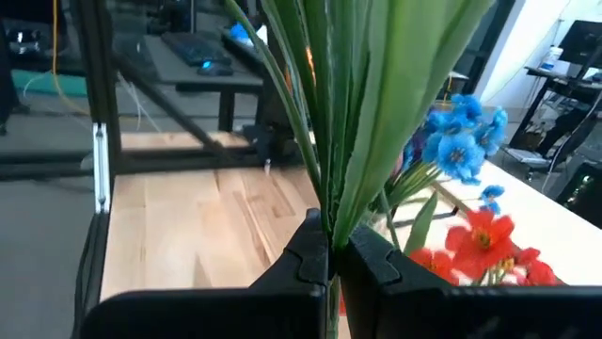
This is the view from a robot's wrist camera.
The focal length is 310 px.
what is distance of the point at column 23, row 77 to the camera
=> 2.56 m
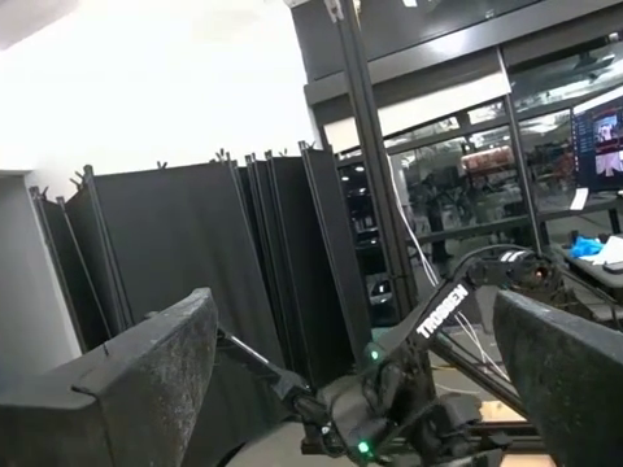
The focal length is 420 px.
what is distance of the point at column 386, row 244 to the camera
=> 0.76 m
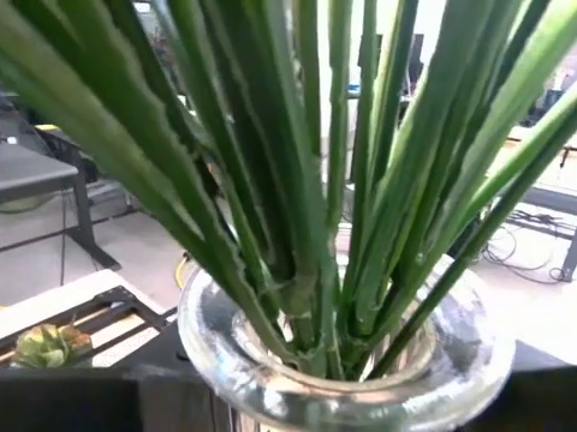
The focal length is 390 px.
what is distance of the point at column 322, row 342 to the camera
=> 0.07 m
